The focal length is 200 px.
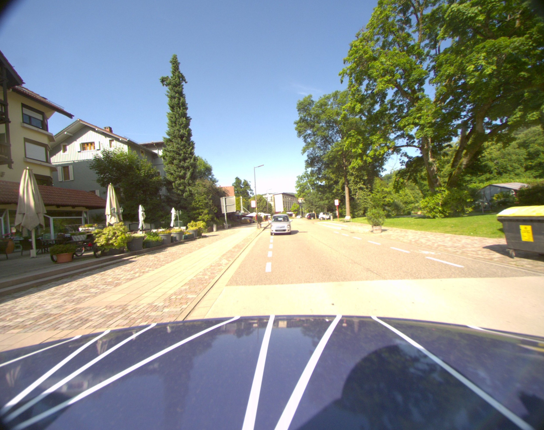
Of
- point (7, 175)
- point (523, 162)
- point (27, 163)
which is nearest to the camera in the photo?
point (7, 175)

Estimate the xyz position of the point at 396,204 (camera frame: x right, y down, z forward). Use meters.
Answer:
(25.52, -2.21, 40.20)

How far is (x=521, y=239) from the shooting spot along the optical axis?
528cm

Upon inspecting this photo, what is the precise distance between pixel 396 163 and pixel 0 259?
5775 cm

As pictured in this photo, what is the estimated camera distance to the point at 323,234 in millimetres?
15128

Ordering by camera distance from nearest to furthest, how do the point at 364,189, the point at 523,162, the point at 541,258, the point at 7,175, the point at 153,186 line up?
the point at 541,258 → the point at 7,175 → the point at 153,186 → the point at 364,189 → the point at 523,162

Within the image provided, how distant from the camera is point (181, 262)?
783 cm

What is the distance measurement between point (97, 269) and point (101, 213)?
847 inches

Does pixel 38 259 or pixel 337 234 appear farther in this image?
pixel 337 234

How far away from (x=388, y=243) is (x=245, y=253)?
714 cm

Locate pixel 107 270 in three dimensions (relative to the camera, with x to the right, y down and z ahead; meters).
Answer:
(-6.00, 2.02, 7.21)

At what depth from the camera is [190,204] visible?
76.0 ft

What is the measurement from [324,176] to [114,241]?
32652 mm

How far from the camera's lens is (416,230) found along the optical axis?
43.4 ft

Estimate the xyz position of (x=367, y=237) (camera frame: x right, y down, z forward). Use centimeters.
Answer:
(622, 143, 1279)

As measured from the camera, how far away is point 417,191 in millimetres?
55702

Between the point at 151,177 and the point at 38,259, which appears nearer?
the point at 38,259

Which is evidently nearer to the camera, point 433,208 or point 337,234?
point 337,234

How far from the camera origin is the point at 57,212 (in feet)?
53.4

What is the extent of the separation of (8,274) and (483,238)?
60.4 ft

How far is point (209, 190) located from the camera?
31227mm

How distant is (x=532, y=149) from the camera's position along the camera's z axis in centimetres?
5410

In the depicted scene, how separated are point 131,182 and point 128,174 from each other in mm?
1870
